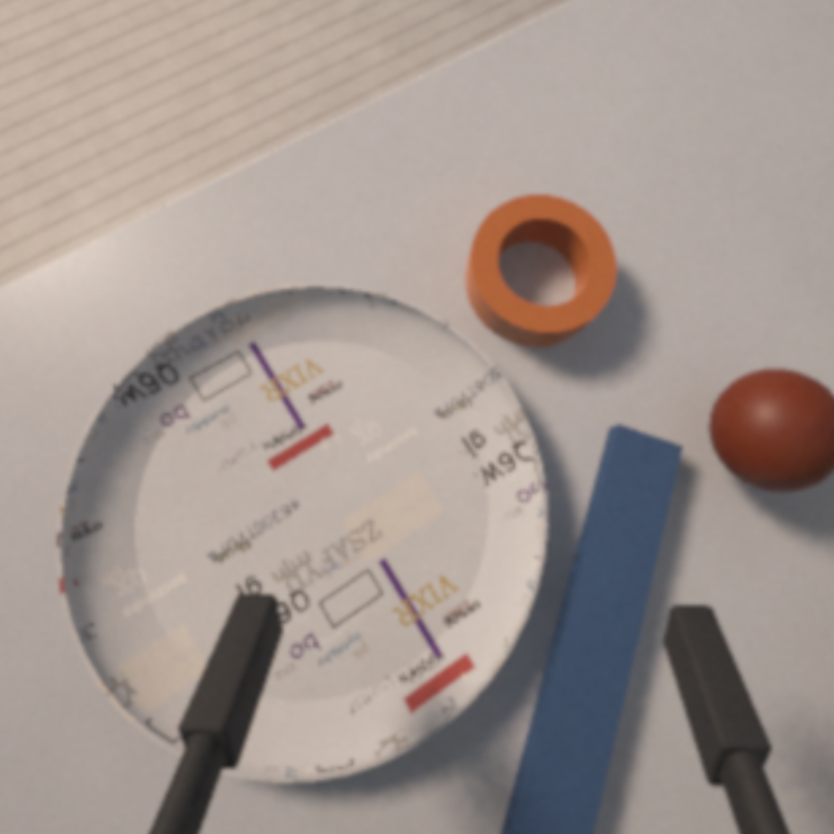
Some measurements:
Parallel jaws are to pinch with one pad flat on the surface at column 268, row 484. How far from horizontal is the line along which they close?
around 90 deg

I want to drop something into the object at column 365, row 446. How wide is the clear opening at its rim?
around 14.3 centimetres

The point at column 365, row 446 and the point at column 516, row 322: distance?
around 6.5 centimetres

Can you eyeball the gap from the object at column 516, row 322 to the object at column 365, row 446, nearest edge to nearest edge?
around 1.2 centimetres

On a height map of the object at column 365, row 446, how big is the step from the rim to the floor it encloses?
around 1.1 centimetres

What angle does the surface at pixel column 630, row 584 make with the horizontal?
around 0 deg

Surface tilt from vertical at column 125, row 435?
around 61 deg

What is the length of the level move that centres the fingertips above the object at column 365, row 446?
around 5.1 centimetres

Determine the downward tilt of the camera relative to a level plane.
around 82 deg

